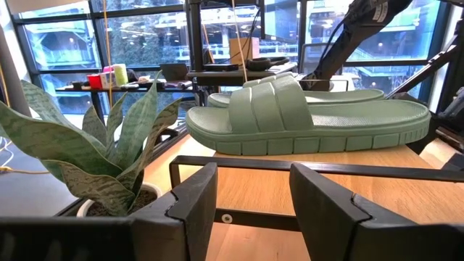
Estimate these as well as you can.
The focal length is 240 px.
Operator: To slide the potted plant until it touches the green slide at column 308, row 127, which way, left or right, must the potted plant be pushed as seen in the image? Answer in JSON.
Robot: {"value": "right"}
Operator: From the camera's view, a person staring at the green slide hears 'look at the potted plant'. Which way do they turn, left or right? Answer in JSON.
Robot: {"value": "left"}
